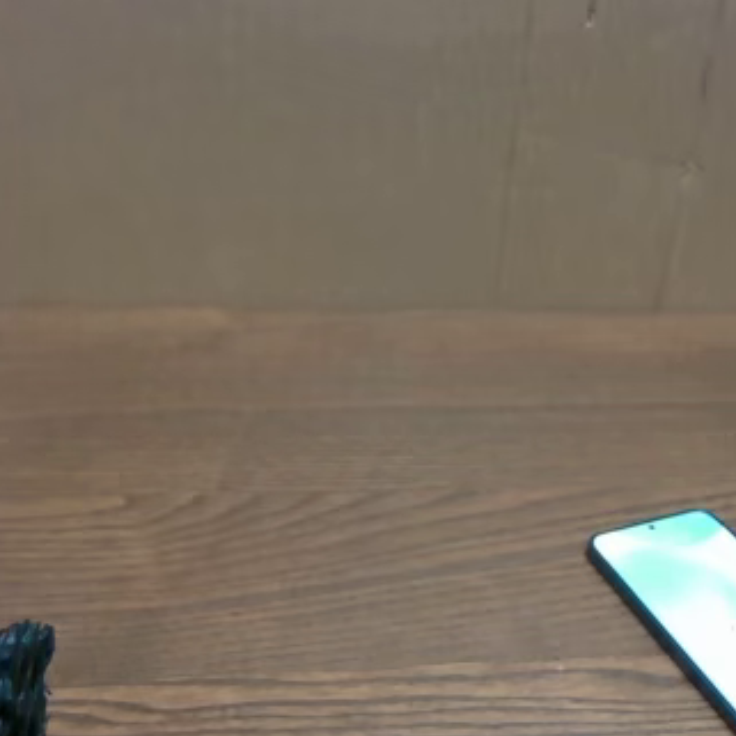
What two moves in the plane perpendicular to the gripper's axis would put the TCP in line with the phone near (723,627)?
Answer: Right 0.134m / down 0.153m.
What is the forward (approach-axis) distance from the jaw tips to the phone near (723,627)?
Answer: 0.177m.
